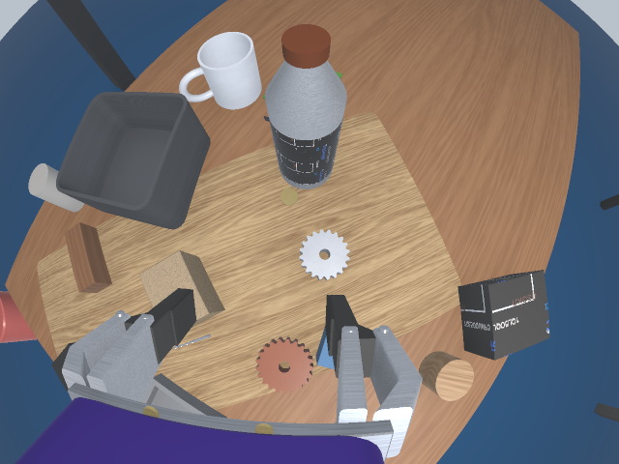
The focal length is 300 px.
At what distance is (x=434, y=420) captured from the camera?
281mm

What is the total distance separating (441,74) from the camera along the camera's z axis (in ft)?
1.23

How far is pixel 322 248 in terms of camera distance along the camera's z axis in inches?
11.71

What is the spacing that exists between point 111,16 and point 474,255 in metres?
2.64

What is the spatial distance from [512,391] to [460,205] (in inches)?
50.06

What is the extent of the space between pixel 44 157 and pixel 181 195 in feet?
5.76

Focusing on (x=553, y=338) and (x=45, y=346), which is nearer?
(x=45, y=346)

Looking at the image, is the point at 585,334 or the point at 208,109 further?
the point at 585,334

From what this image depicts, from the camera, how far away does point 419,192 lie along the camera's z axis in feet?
1.10

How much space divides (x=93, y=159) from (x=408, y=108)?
0.42 meters

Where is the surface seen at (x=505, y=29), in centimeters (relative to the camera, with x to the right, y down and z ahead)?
(40.7, -42.1, 41.5)

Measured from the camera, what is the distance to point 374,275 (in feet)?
1.04

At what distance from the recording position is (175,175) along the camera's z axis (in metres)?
0.28

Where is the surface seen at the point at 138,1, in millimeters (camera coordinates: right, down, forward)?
(-1292, -1745, 1481)

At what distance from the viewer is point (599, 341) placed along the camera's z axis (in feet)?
3.39

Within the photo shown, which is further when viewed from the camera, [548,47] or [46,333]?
[548,47]

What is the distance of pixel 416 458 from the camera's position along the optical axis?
0.27 metres
